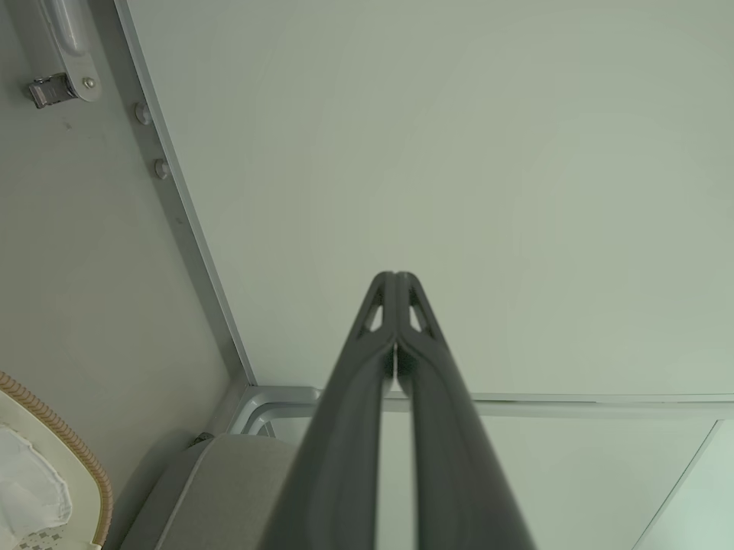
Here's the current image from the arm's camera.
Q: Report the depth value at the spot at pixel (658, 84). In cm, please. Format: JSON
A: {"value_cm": 47.4}
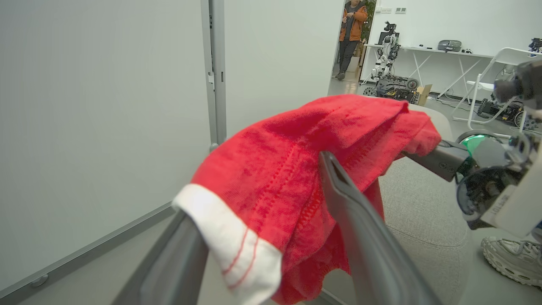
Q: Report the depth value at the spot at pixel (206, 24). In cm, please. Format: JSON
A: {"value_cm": 60.5}
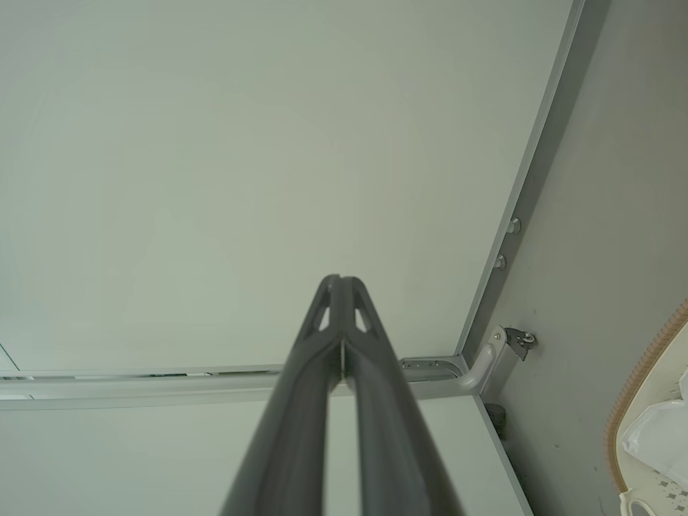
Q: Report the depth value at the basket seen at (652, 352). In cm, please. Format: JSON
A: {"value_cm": 35.7}
